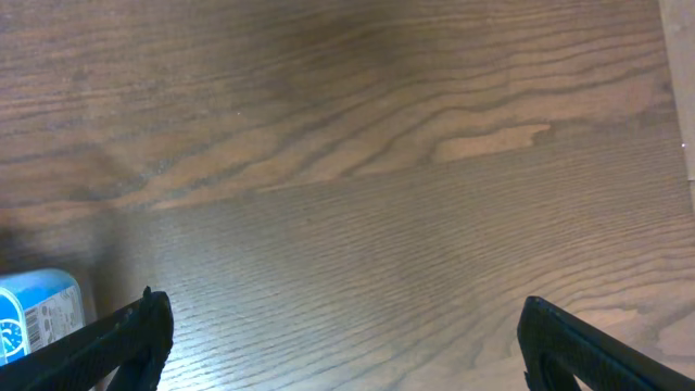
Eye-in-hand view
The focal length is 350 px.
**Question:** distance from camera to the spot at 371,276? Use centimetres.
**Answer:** Approximately 28.4 cm.

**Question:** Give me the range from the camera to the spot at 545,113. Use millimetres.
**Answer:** Approximately 322 mm.

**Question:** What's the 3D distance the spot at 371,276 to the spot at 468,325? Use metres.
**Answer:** Approximately 0.098 m.

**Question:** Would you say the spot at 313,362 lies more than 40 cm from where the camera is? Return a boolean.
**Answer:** False

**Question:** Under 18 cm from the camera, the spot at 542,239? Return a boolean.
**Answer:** False

